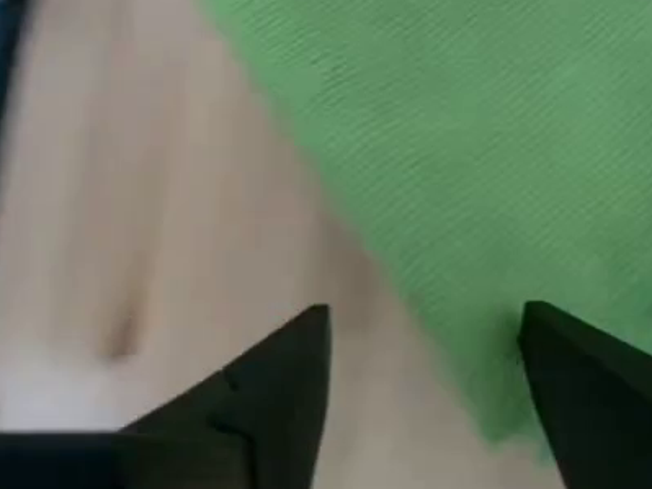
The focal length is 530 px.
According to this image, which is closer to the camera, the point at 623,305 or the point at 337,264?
the point at 623,305

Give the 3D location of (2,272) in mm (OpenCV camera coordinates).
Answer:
(-143, 12, 248)

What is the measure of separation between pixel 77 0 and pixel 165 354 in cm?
16.2

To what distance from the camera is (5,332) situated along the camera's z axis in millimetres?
245

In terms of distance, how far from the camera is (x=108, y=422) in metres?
0.219

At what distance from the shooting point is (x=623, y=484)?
0.068 m

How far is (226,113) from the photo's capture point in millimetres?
208

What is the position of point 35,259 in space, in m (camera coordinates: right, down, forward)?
(-0.125, 0.006, 0.241)

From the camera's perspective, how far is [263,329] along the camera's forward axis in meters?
0.194

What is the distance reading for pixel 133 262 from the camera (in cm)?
22.0

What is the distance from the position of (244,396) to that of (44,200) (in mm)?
210

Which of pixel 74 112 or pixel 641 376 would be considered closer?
pixel 641 376

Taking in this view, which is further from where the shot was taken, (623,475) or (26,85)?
(26,85)

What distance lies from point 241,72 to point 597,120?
0.426 ft

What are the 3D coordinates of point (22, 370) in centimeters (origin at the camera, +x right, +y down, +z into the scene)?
(-13.0, 5.4, 23.9)

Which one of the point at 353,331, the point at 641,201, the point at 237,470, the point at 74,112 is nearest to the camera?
the point at 237,470

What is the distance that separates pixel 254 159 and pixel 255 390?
0.142 meters

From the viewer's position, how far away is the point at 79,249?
0.761 ft

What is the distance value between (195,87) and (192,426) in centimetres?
17.8

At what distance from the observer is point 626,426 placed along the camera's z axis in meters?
0.067

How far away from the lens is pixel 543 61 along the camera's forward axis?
0.509 ft

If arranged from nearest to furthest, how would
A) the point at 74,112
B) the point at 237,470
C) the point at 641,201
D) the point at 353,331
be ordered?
the point at 237,470, the point at 641,201, the point at 353,331, the point at 74,112

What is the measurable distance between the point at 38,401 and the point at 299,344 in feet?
0.641
